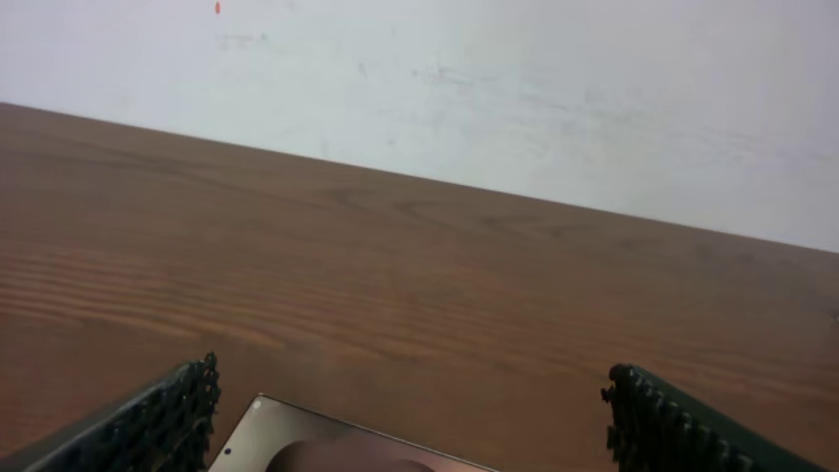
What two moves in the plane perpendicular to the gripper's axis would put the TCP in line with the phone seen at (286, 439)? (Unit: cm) 7.7 centimetres to the left; 13.7 centimetres down
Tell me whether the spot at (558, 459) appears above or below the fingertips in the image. below
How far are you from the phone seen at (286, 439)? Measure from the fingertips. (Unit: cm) 18.3 centimetres
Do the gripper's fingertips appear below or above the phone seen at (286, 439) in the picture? above
